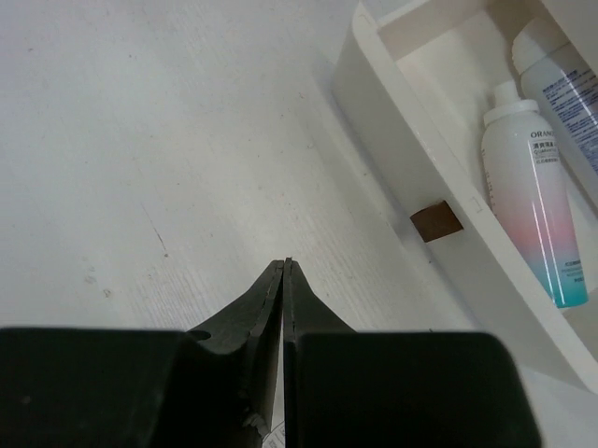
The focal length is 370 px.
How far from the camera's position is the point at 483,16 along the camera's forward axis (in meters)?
0.289

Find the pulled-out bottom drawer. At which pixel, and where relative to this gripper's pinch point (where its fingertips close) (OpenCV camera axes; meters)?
(388, 120), offset (0.061, -0.083, 0.074)

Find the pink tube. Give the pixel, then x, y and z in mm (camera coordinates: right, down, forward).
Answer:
[534, 214], at (153, -10, 235)

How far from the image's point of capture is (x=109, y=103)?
0.268 meters

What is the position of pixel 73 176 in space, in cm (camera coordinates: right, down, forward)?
(-16.3, -3.8, 26.1)

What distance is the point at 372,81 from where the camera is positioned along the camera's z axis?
0.216 metres

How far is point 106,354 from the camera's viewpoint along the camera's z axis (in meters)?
0.033

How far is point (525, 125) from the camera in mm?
238

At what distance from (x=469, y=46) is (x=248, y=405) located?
0.321 meters

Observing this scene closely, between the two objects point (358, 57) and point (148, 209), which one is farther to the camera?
point (148, 209)

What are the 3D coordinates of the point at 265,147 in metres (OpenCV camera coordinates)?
(-0.025, -0.062, 0.273)

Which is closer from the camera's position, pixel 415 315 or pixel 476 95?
pixel 415 315

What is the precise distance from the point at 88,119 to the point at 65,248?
95 millimetres

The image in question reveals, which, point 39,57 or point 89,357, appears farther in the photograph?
point 39,57

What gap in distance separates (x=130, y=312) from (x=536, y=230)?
0.279 metres

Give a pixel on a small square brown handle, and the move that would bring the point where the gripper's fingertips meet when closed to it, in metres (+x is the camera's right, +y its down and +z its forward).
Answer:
[436, 221], offset (0.091, -0.021, 0.077)

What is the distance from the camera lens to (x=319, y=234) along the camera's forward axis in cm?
27.0

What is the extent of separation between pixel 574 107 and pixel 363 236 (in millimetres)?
163

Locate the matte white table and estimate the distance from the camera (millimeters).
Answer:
(140,140), 267 millimeters

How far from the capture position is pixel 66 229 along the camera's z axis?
25.7cm

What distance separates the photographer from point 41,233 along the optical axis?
0.256 m
